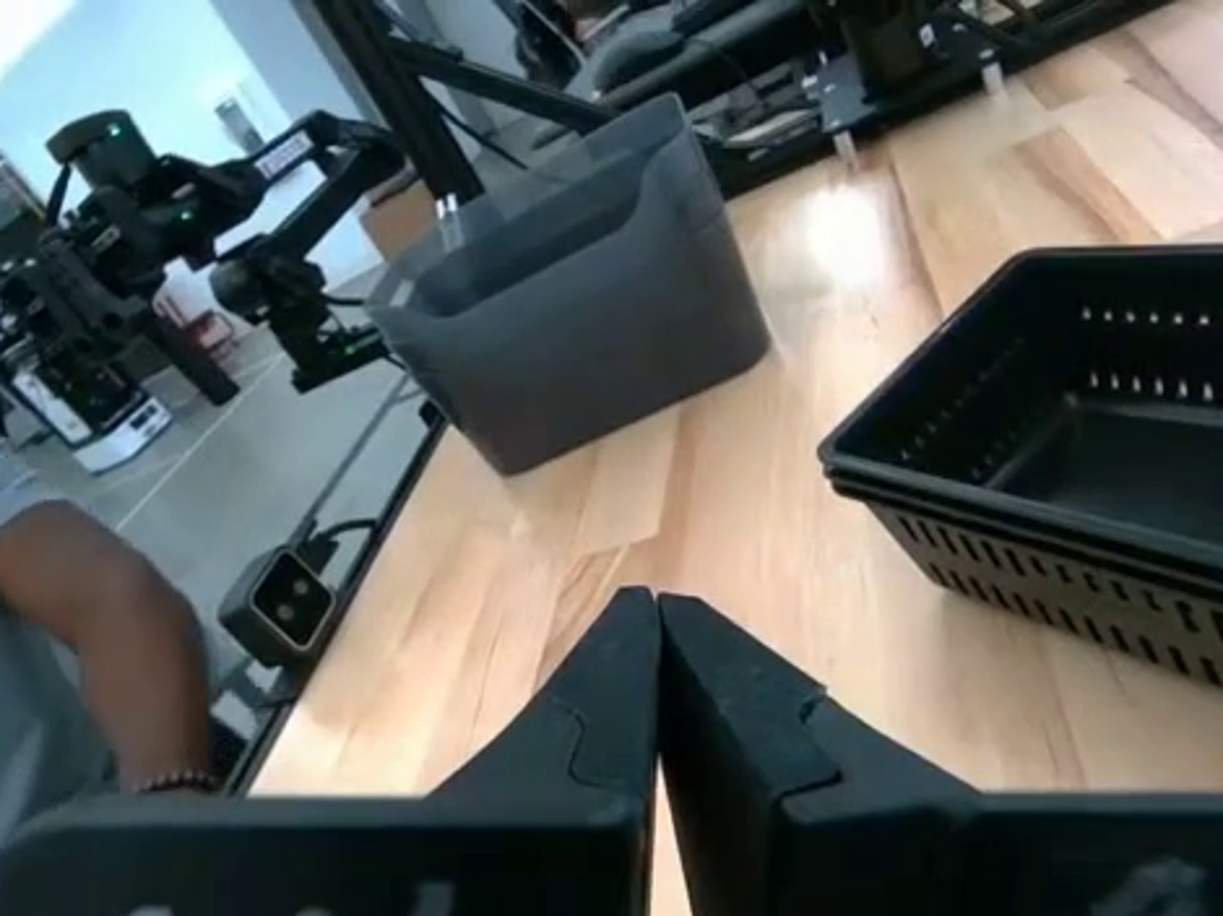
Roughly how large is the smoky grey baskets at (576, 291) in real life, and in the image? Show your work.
Real size ~ 18.5 cm
Edges: (406, 369), (728, 222)
Size in the image = sqrt((728 - 406)**2 + (369 - 222)**2) = 354 px
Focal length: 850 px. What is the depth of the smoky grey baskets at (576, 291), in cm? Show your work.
Distance from the camera = focal length * real size / size in the image = 850 * 18.5 / 354 = 44.4 cm
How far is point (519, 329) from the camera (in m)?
0.438
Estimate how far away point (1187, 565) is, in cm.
18.2
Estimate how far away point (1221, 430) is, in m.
0.264
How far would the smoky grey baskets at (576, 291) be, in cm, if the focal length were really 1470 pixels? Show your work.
Distance from the camera = focal length * real size / size in the image = 1470 * 18.5 / 354 = 76.8 cm
